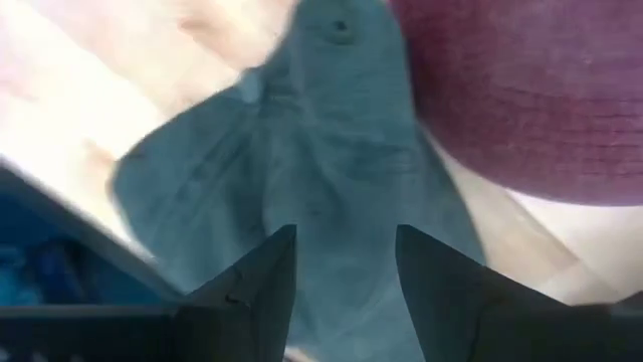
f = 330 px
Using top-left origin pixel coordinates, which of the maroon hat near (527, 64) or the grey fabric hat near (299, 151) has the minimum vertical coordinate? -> the maroon hat
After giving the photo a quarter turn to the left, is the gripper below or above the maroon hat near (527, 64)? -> below
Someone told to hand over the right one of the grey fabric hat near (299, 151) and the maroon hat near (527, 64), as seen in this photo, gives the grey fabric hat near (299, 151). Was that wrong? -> yes
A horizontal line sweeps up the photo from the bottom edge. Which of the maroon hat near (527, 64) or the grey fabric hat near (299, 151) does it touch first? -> the grey fabric hat
